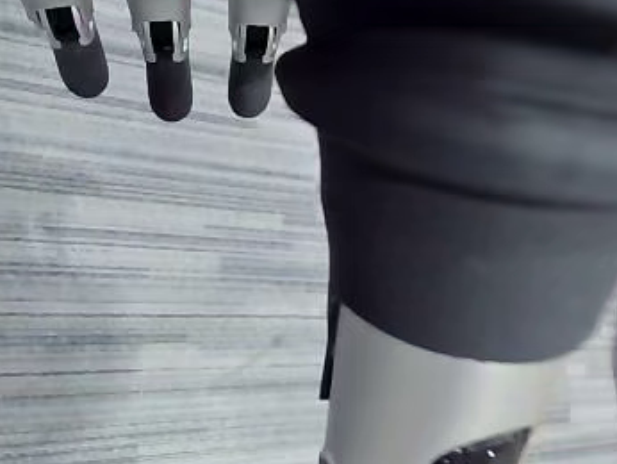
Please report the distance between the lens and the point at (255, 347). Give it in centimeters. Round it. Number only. 67
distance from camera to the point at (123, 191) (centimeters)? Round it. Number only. 60
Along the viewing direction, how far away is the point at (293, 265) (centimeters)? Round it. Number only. 70
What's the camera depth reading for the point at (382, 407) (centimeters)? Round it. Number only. 8
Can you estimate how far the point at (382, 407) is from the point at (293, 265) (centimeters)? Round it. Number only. 63
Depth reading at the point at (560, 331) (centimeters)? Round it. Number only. 7
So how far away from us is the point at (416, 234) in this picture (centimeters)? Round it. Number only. 6
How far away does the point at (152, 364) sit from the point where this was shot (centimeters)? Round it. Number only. 61
